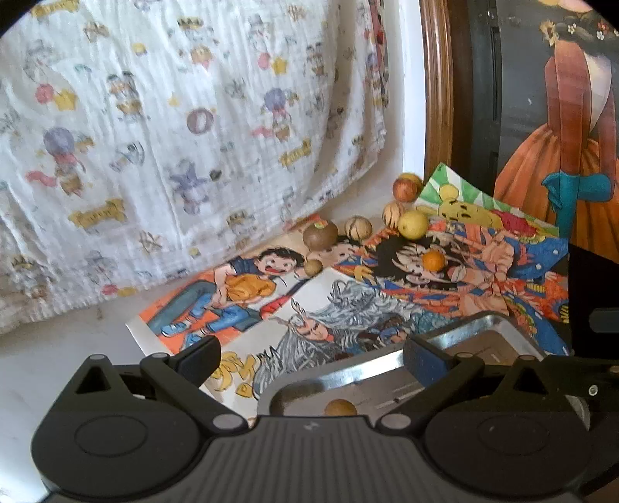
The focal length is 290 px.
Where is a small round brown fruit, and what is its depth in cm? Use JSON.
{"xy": [321, 235], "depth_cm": 47.5}
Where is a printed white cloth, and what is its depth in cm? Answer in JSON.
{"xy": [166, 135], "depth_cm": 29.1}
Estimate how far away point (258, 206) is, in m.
0.43
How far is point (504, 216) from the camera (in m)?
0.58
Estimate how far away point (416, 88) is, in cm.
62.0
